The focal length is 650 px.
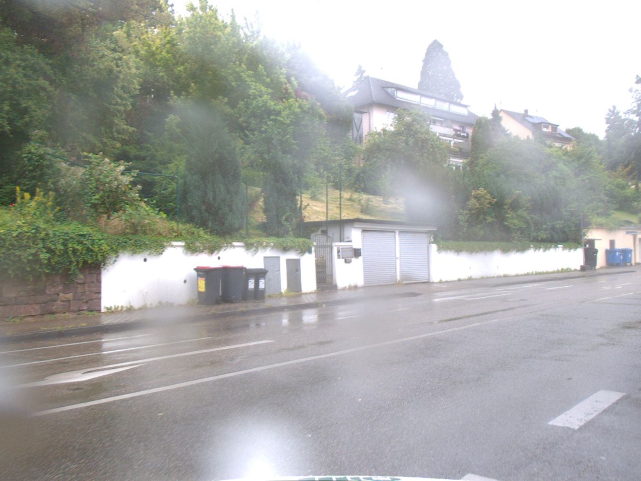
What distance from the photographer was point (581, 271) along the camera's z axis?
36925 mm

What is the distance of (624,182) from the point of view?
256 feet

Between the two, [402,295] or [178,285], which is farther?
[402,295]

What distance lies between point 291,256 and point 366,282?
4703 millimetres

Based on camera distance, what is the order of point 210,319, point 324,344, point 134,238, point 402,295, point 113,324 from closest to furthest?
point 324,344, point 113,324, point 210,319, point 134,238, point 402,295

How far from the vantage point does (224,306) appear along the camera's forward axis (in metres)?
17.5

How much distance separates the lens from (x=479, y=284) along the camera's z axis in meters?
27.7

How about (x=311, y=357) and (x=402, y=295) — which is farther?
(x=402, y=295)

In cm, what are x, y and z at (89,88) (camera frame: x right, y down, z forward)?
(-974, -611, 2717)

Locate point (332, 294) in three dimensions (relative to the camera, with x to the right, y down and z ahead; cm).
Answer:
(38, 166, 2077)

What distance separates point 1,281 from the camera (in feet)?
46.0

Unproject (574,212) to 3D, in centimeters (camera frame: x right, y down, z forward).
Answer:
(1629, -170, 4154)

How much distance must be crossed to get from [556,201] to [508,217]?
6.64m

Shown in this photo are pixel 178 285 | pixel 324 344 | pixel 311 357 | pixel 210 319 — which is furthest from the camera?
pixel 178 285

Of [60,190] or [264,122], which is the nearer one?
[60,190]

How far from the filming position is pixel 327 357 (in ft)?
28.0

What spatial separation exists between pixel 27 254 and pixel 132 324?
272cm

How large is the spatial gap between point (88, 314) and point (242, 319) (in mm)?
3760

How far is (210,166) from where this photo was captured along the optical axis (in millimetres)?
19459

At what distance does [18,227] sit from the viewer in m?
14.2

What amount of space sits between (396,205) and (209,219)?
83.4 feet

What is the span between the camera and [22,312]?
47.3 feet

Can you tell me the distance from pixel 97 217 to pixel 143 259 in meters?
1.57
